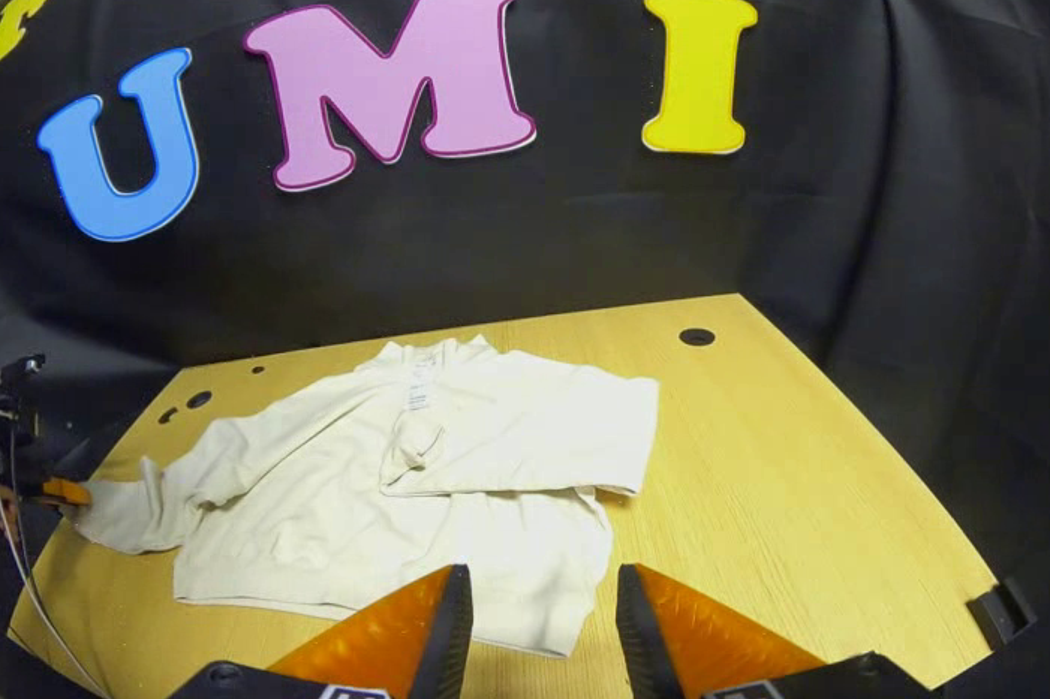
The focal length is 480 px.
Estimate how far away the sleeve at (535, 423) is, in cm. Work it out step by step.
Physical span ≈ 30.9 cm
Opposite edges: (397, 423), (655, 423)
Span in pixels = 655 - 397 = 258 px
Distance from the camera = focal length · physical span / span in pixels = 480 · 30.9 / 258 = 57.5 cm
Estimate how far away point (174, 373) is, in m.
0.820
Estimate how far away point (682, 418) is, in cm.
55.1
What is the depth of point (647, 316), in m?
0.786
